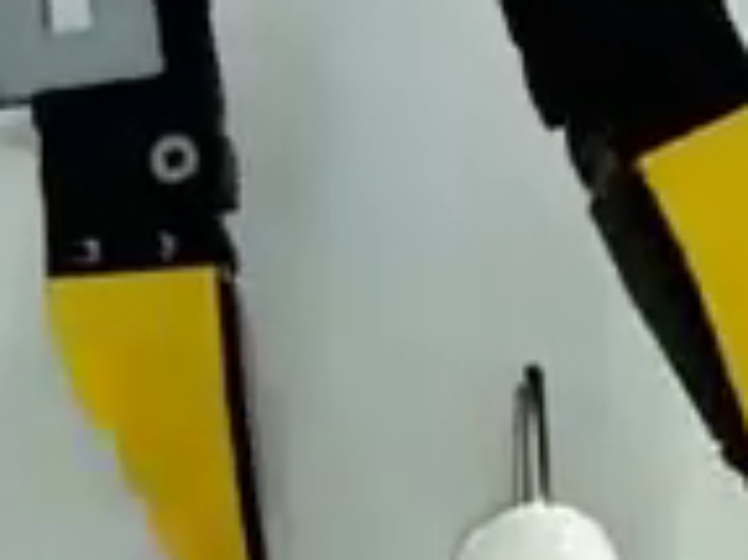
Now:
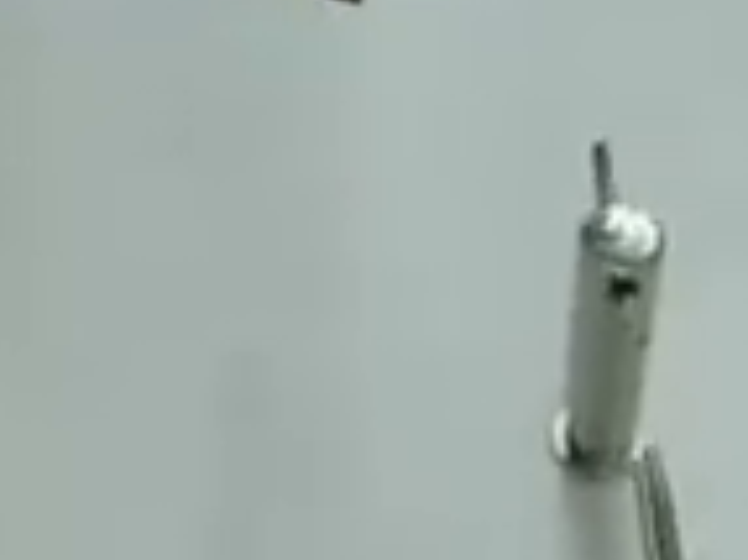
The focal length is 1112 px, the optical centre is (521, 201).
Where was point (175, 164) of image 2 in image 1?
[412, 168]
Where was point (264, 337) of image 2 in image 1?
[518, 368]
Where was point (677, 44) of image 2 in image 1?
out of view
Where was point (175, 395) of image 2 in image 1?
[417, 422]
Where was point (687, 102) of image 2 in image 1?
out of view
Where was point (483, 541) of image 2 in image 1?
out of view
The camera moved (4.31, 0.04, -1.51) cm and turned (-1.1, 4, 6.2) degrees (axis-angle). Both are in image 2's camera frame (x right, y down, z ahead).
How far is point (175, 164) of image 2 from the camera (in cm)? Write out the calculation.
In image 1: (412, 168)
Lens distortion: too large to triangulate
Depth by eye ≈ 27.1 cm
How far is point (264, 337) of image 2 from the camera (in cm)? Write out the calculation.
In image 1: (518, 368)
Lens distortion: small
With the camera's turn undone = (518, 368) rotated by (1.1, -4, -6.2) degrees = (457, 350)
Parallax in x = 457 − 264 = 193 px
Pixels from centre = 457 − 521 = -64 px
Depth = (focal length × move right − pixels from centre × move ahead) / parallax = (1112 × 4.31 − (-64) × (-1.51)) / 193 = (4792.72 − 96.64) / 193 = 4696.08 / 193 = 24.3 cm
